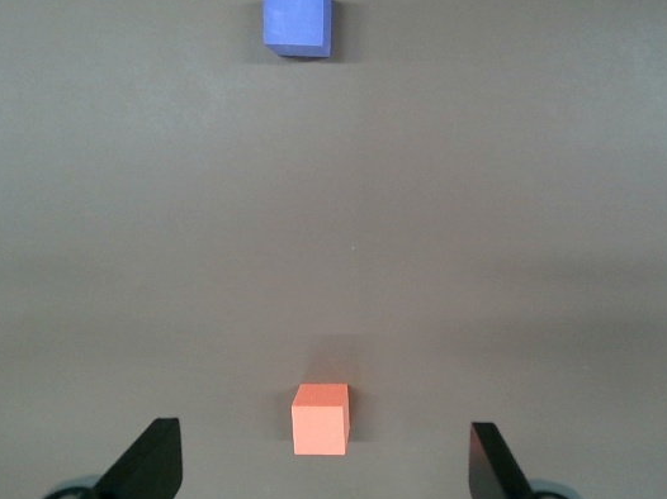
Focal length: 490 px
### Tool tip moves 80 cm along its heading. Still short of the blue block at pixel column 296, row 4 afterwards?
no

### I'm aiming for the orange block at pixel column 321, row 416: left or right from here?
left

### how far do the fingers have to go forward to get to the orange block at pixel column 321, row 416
38.7 cm

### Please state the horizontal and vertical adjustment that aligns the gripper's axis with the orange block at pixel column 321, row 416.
left by 3.3 cm, down by 17.6 cm

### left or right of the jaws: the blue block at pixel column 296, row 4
left

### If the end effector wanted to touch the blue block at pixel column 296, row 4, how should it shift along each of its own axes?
left by 5.0 cm, up by 26.4 cm, forward by 34.6 cm

